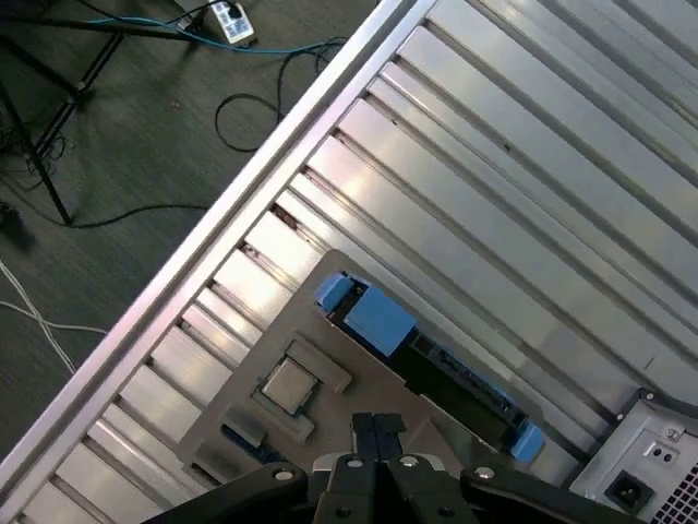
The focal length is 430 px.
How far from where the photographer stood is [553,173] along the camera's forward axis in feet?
1.170

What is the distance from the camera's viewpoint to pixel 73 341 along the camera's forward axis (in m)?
1.176

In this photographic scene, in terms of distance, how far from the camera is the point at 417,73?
361 mm

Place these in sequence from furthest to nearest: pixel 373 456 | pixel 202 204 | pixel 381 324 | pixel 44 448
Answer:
1. pixel 202 204
2. pixel 44 448
3. pixel 381 324
4. pixel 373 456

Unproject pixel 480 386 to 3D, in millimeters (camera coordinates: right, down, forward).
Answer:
(61, 55, 197)

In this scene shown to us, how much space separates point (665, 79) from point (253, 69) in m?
1.069

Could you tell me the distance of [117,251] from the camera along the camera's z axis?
1182 mm

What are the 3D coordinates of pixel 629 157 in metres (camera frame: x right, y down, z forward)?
(0.237, -0.091, 0.358)

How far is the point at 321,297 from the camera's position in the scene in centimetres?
19.0

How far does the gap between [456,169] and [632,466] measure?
10.39 inches

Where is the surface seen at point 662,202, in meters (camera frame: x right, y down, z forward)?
(0.263, -0.054, 0.356)

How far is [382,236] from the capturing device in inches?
14.02

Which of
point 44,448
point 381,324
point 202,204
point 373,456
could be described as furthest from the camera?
point 202,204

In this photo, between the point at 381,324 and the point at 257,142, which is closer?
the point at 381,324

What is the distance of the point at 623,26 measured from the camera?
0.362m

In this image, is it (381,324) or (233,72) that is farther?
(233,72)

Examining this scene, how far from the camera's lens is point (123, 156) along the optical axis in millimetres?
1189

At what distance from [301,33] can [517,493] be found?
1.327 meters

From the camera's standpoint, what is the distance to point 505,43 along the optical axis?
360 millimetres

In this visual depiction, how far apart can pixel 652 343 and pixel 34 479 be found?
1.684ft

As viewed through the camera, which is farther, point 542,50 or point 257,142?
point 257,142

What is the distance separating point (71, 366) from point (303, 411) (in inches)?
43.75

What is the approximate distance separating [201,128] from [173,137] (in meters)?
0.079
